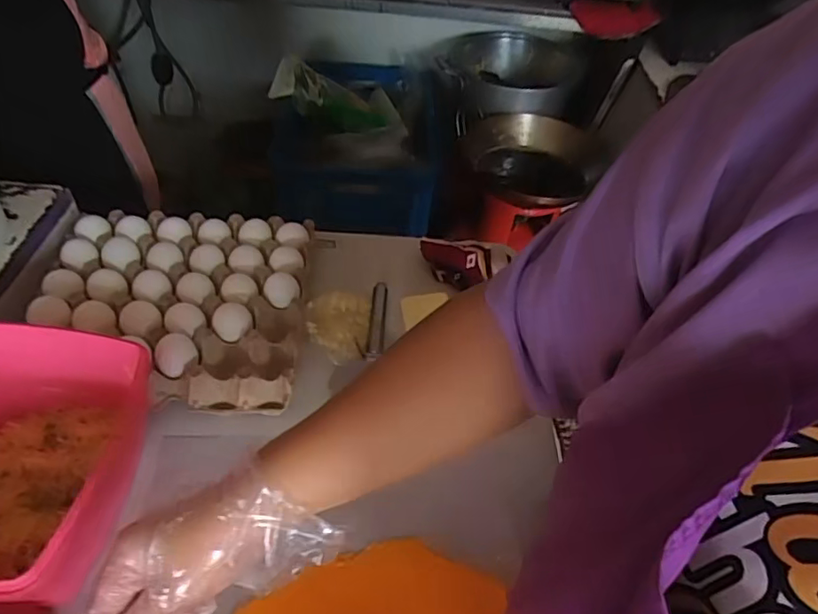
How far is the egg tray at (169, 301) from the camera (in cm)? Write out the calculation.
Endpoints: (25, 311), (305, 311)
Actual size ≈ 31.7 cm
Size in pixels = 305 − 25 = 280 px
Focal length ≈ 560 px
Depth = focal length × actual size ÷ size in pixels = 560 × 31.7 ÷ 280 = 63.4 cm
